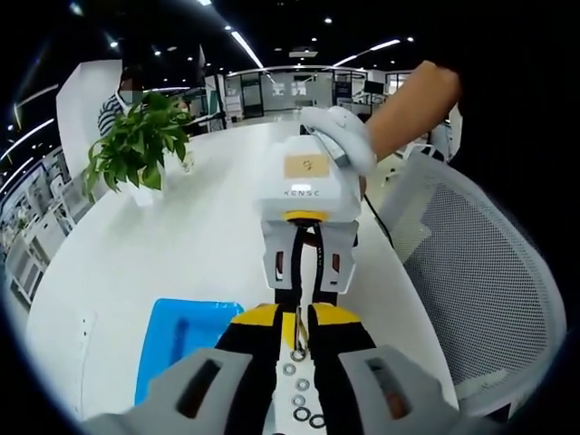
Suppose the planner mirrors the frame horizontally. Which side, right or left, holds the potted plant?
Right
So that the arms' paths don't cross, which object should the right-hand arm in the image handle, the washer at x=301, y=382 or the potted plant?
The washer
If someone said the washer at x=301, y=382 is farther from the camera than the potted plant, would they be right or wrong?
Wrong
